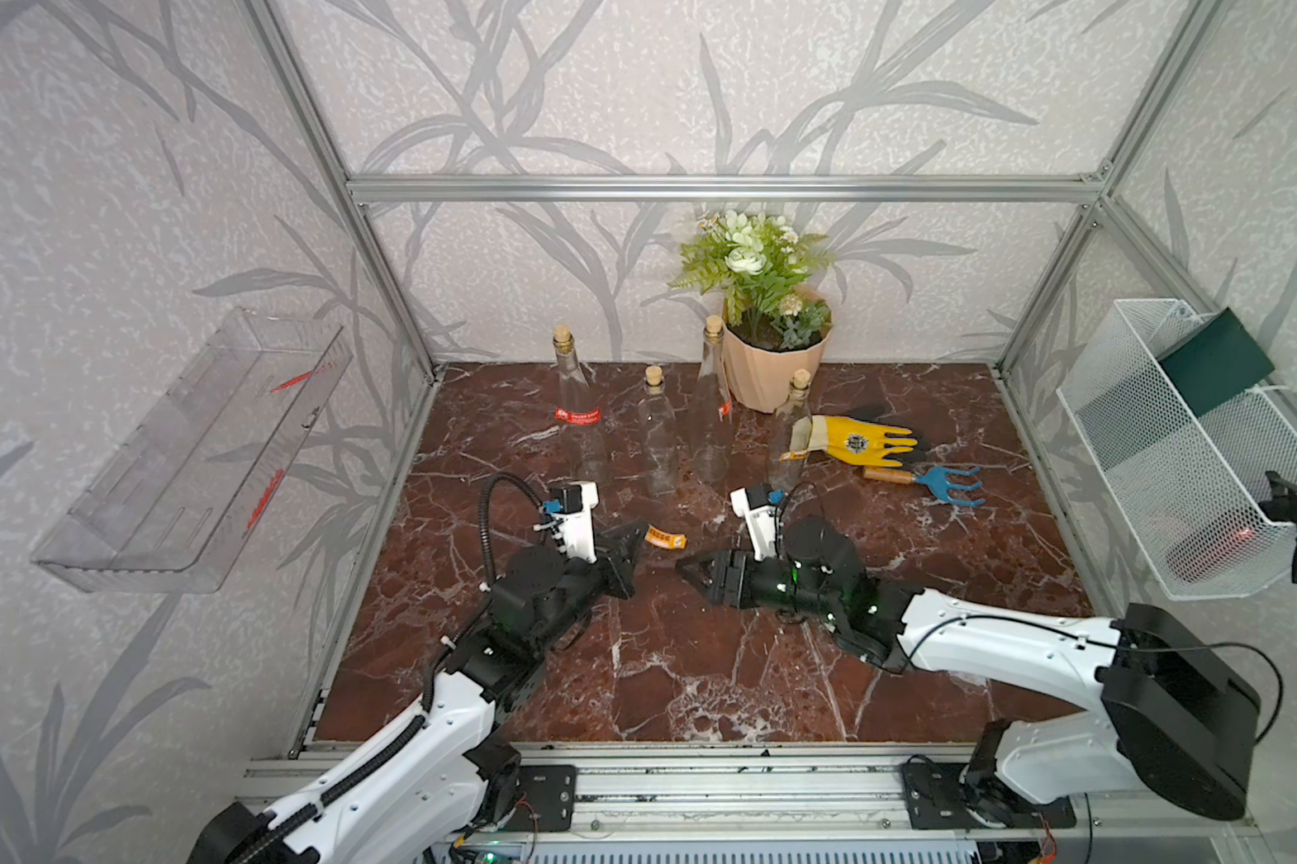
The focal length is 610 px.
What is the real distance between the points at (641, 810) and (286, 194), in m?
0.950
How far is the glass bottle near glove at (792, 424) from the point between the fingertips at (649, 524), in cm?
39.5
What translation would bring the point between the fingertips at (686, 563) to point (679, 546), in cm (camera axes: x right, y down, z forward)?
-1.0, -1.6, 2.7
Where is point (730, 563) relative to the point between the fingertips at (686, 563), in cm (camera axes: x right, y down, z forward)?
5.1, -1.8, -7.3
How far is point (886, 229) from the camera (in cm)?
105.1
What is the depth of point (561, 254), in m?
1.077
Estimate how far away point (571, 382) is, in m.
0.876
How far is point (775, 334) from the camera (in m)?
1.106
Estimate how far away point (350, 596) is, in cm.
97.5
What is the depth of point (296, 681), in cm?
88.3
